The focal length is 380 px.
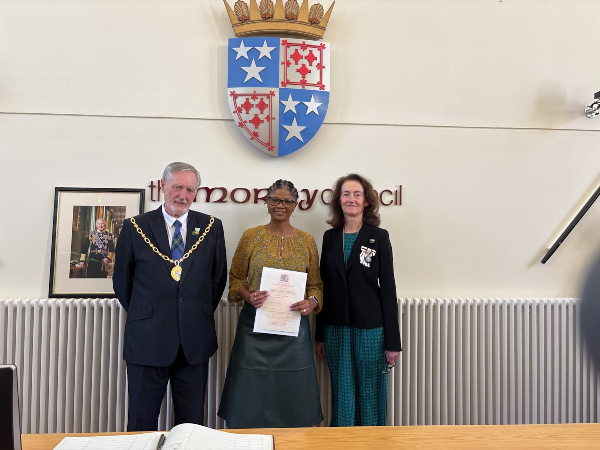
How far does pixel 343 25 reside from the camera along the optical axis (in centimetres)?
281

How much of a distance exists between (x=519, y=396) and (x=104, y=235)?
3.14 meters

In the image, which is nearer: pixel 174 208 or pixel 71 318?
pixel 174 208

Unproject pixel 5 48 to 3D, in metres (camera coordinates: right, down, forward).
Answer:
(-2.02, -1.21, 2.64)

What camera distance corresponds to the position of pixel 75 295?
8.45ft

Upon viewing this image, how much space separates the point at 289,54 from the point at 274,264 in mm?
1479

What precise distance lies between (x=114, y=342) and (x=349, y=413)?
5.18 ft

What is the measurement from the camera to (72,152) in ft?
8.73

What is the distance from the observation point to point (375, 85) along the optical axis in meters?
2.83

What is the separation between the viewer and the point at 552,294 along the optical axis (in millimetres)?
2922

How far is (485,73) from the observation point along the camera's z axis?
9.52 ft

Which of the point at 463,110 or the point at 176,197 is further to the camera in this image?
the point at 463,110

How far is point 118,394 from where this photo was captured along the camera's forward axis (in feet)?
8.26

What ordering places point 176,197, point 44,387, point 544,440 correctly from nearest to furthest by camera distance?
point 544,440, point 176,197, point 44,387

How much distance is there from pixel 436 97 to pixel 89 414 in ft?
10.7

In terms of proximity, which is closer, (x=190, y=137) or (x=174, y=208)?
(x=174, y=208)

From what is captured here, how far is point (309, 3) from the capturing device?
9.12 feet

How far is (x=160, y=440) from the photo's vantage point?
37.9 inches

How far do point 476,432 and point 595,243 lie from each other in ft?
8.76

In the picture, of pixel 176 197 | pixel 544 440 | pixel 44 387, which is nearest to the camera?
pixel 544 440

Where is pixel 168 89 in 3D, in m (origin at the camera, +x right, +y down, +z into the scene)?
(-0.92, -0.96, 2.71)

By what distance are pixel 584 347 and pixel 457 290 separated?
7.71 ft

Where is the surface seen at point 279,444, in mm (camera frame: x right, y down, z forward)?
(-54, 590, 1033)
